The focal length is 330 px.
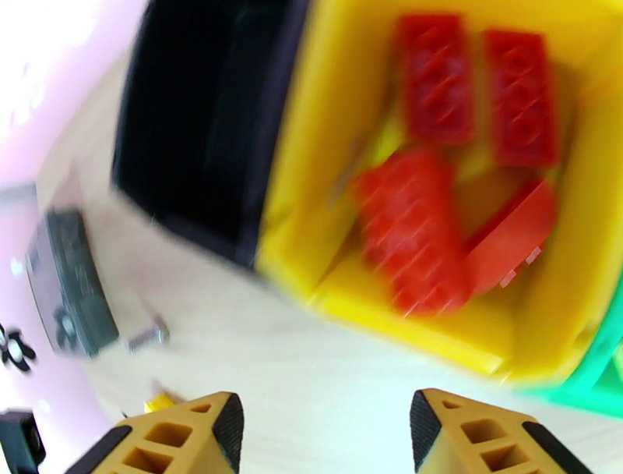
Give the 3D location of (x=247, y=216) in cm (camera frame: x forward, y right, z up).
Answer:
(12.0, -2.7, 1.1)

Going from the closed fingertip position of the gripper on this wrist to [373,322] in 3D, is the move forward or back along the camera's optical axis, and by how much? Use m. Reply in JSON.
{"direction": "forward", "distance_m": 0.056}

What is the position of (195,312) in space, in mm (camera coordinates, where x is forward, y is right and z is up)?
(265, -108, -58)

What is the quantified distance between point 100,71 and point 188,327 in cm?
30.9

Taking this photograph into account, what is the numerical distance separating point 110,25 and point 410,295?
33.9 centimetres

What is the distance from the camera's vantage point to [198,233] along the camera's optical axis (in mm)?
182

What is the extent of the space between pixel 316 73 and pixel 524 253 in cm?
10.8

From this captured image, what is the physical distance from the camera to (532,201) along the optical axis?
4.44 inches

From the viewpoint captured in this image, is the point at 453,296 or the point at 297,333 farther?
the point at 297,333

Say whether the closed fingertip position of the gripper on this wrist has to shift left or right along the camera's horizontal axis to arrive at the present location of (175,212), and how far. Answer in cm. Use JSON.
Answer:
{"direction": "left", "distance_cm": 9.6}

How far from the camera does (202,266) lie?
24.9cm

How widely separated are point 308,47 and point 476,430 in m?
0.125

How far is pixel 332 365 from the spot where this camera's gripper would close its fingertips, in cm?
12.9

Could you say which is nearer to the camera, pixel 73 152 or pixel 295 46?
pixel 295 46

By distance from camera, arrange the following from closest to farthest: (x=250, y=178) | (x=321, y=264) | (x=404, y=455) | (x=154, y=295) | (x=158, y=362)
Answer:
(x=250, y=178) → (x=321, y=264) → (x=404, y=455) → (x=154, y=295) → (x=158, y=362)

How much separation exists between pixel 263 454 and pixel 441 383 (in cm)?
20.7

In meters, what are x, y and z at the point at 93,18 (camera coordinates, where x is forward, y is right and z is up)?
(0.178, -0.210, 0.208)

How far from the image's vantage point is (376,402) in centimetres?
20.6

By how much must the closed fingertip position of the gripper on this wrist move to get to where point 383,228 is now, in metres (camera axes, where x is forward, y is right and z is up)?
(0.037, 0.022, 0.055)

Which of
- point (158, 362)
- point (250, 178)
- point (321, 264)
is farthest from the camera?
point (158, 362)

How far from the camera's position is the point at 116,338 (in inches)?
13.92

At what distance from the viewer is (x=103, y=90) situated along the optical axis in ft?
0.917

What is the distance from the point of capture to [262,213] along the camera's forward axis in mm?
116

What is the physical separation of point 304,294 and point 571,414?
20.0 centimetres

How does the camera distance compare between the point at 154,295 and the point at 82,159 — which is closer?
the point at 154,295

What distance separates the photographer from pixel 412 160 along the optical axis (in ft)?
0.392

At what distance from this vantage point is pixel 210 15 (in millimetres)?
162
